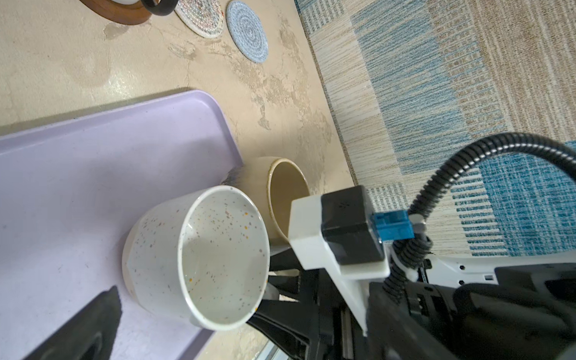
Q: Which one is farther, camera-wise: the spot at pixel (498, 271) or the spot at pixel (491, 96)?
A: spot at pixel (491, 96)
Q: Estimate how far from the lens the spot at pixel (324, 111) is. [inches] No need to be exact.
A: 26
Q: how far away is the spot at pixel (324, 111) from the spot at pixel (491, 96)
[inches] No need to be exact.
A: 13
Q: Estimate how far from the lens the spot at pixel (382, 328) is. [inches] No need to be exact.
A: 4
